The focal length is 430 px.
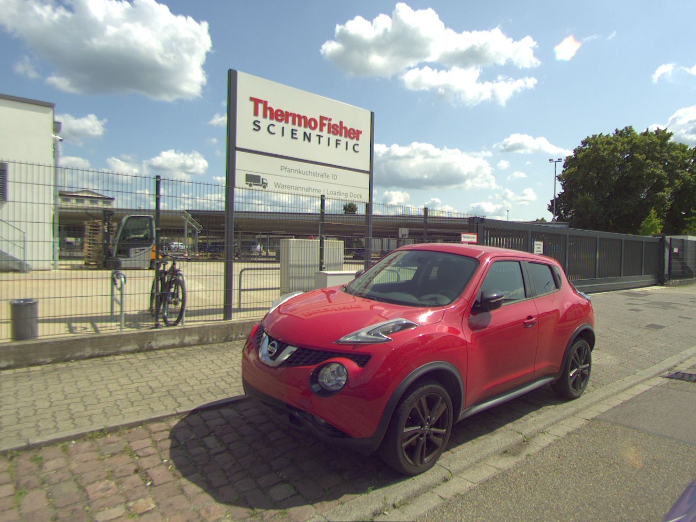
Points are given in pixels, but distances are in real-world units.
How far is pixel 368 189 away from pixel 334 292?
18.5 feet

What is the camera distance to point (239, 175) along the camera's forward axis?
7514 millimetres

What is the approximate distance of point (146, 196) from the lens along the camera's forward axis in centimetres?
546

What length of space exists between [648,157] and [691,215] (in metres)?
6.95

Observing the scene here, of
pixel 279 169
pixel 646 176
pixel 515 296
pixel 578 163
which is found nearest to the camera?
pixel 515 296

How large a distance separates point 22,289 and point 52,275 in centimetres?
358

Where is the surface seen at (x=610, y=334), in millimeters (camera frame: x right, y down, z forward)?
(4686, 1261, 7493)

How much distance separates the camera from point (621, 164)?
40131 mm

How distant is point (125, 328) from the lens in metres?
6.63

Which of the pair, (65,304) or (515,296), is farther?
(65,304)

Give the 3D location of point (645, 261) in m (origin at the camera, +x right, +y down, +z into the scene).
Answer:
(12.42, 0.02, 17.44)

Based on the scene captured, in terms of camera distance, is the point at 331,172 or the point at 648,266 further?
the point at 648,266

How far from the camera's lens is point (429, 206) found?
872cm

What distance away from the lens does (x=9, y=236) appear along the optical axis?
14.7 meters

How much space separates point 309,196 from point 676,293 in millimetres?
14923

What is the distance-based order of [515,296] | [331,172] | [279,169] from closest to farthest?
[515,296] < [279,169] < [331,172]

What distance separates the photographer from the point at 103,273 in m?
14.0

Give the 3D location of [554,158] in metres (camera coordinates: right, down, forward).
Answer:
(18.36, -8.77, 37.35)

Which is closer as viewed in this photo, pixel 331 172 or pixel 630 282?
pixel 331 172

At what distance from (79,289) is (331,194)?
6049mm

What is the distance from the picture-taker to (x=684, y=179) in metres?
40.6

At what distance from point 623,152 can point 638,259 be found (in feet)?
86.9

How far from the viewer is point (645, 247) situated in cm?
1744
